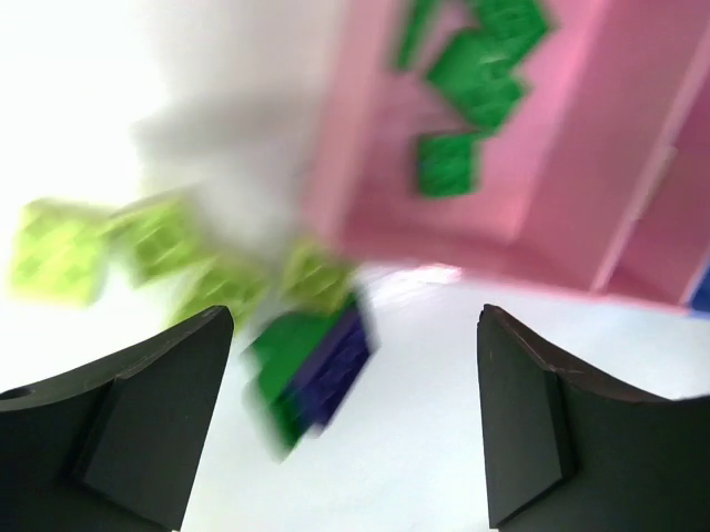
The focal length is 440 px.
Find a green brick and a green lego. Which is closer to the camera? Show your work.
Green brick: at (472, 77), depth ≈ 21.6 cm
Green lego: at (60, 259), depth ≈ 18.6 cm
Compare the depths: 18.6 < 21.6
Answer: green lego
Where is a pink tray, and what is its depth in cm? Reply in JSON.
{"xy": [570, 171], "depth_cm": 25.4}
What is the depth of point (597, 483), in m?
0.063
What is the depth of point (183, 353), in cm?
10.8
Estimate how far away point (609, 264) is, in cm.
22.5
